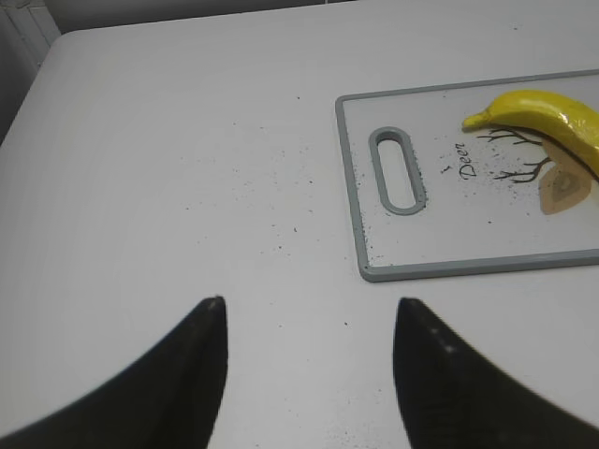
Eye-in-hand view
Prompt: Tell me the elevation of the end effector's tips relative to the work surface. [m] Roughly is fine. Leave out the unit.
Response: 0.22

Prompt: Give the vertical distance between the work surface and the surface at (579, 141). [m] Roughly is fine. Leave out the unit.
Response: 0.03

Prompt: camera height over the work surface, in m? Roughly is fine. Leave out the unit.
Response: 0.33

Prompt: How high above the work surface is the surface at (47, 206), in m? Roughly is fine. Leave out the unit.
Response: 0.00

